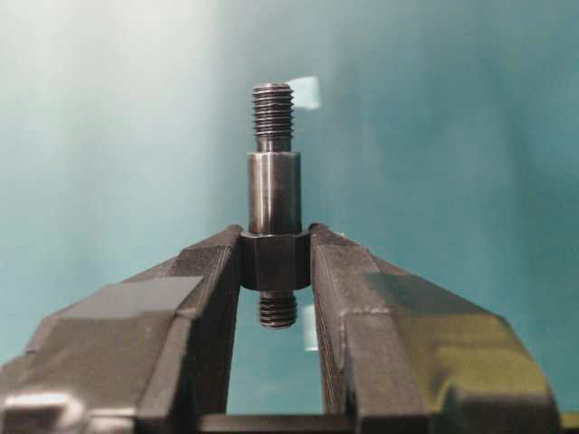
Tell me if pixel (70, 193) is beyond 10 cm from the camera. -> Yes.
please estimate depth for pixel (27, 56)
[cm] Just the number. -> 24.0
Between pixel (53, 198) and the shaft seen at (274, 194), how far is it? [cm] Just the number. Write "not visible" for anything that's not in the picture. -> 11.9
